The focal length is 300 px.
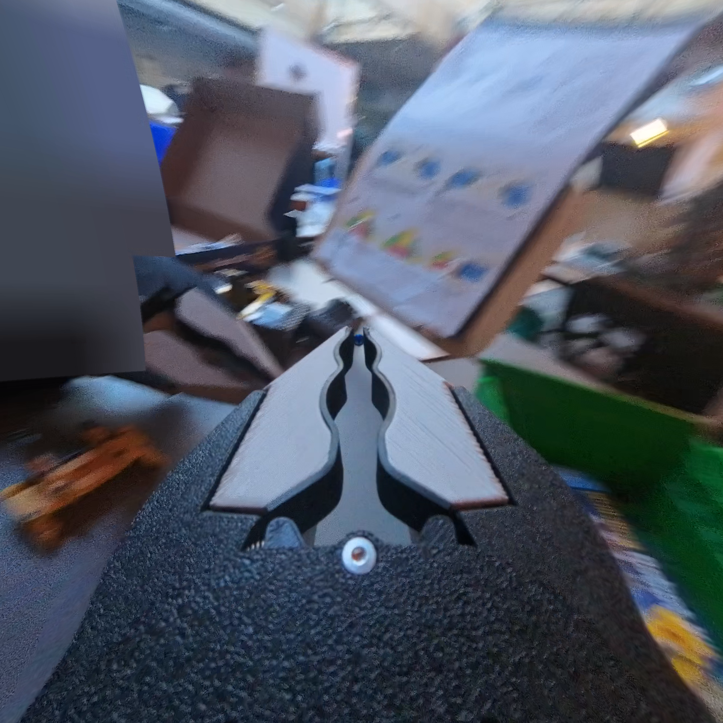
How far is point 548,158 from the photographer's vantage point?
0.346 meters

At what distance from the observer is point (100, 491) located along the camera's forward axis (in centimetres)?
21.7

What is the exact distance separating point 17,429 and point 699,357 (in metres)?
2.166

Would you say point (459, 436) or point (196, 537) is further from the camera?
point (459, 436)

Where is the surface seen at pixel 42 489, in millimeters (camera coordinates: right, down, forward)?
(-200, 80, 191)

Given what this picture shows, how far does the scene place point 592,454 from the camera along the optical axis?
1.022 feet

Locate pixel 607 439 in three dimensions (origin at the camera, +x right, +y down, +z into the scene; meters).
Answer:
(0.244, 0.077, 0.301)

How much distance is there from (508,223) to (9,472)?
505 millimetres

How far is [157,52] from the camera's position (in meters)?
4.878

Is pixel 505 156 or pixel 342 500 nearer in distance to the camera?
pixel 342 500

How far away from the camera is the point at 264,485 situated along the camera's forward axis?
0.067 metres

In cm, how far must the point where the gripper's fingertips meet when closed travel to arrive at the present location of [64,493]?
21.1

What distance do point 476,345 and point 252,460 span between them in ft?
1.100

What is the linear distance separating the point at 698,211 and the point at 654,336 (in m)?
0.531

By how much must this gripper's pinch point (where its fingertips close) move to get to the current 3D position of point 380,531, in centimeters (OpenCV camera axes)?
(1.5, 14.8, 8.5)

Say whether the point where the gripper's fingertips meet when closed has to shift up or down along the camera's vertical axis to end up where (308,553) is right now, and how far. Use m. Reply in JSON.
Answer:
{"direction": "down", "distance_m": 0.047}

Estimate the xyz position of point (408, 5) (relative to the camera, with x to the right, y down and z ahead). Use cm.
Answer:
(76.5, -580.7, 494.8)

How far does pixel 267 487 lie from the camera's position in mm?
67

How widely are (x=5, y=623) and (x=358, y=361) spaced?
0.229m

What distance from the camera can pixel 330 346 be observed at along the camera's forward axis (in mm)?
118

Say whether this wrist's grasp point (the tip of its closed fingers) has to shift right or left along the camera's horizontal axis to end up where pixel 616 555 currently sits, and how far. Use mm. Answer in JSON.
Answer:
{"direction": "right", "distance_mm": 194}

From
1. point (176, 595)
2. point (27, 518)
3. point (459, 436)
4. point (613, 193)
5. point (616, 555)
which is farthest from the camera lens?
point (613, 193)

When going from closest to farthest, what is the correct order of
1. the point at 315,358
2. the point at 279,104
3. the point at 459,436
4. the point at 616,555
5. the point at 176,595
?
the point at 176,595
the point at 459,436
the point at 315,358
the point at 616,555
the point at 279,104

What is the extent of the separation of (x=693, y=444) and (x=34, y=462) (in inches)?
20.44

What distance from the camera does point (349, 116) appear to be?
2.852 meters

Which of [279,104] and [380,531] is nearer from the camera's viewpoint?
[380,531]

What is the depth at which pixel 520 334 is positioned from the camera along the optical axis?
194.2 cm
